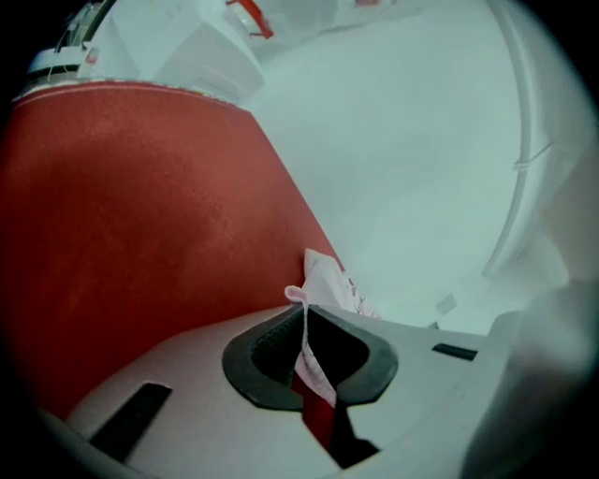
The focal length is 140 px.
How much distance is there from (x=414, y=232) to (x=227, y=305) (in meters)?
0.726

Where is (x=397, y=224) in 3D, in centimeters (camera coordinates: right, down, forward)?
(39.2, -5.1, 52.1)

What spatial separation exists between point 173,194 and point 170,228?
0.026 meters

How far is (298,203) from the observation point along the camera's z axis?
0.369m

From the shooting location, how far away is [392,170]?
1.294ft

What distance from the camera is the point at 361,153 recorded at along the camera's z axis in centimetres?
37.0

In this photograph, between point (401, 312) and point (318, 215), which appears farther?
point (401, 312)

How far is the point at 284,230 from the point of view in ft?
0.740

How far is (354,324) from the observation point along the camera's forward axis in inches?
2.85

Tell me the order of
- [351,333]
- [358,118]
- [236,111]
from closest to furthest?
[351,333] < [236,111] < [358,118]

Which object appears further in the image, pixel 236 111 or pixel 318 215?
pixel 318 215

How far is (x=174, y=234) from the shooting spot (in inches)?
2.70

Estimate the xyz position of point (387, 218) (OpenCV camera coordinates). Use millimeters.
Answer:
(336, -70, 506)

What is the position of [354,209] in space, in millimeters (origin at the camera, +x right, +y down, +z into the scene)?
(185, -98, 484)

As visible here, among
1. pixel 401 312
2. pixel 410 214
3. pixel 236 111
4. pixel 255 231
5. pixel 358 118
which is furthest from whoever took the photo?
pixel 401 312

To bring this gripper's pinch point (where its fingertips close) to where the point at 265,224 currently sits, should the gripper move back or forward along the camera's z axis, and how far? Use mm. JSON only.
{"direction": "forward", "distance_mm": 66}

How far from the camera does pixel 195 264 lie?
75mm

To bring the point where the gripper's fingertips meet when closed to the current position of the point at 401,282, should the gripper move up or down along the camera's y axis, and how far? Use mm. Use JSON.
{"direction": "down", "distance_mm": 242}

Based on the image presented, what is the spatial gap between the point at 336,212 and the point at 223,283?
456 mm

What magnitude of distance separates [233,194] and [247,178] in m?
0.052

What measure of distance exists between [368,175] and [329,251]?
289mm

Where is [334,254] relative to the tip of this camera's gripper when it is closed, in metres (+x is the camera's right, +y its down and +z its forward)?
(0.125, 0.020, 0.464)

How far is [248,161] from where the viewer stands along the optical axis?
0.645ft

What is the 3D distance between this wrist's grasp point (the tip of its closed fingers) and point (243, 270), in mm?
63

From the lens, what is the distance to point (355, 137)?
34.3 centimetres

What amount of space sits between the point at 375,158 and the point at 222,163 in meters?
0.426

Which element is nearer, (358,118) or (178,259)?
(178,259)
